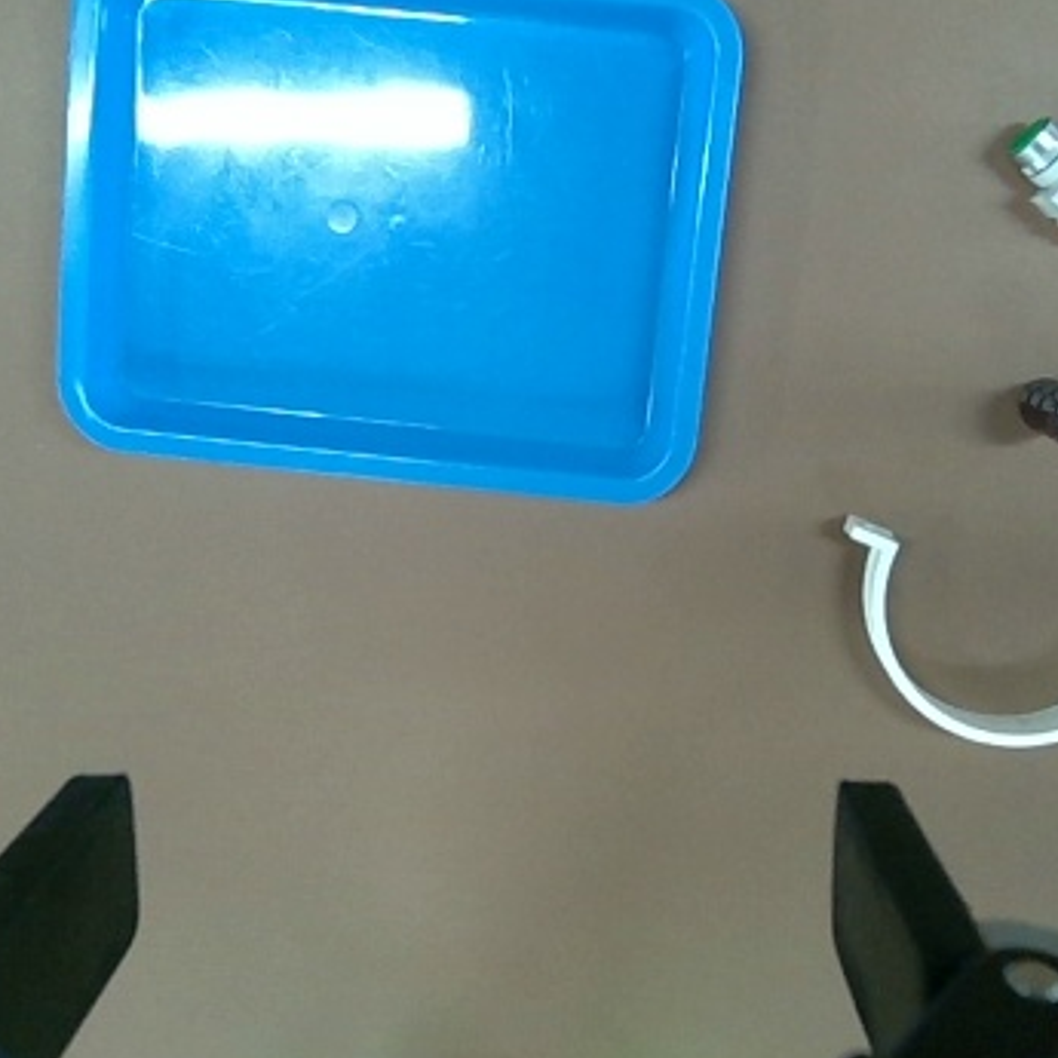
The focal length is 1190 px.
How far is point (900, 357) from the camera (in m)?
0.629
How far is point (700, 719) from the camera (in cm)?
66.2
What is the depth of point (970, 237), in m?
0.618
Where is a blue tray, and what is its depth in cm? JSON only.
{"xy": [397, 200], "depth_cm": 62.2}
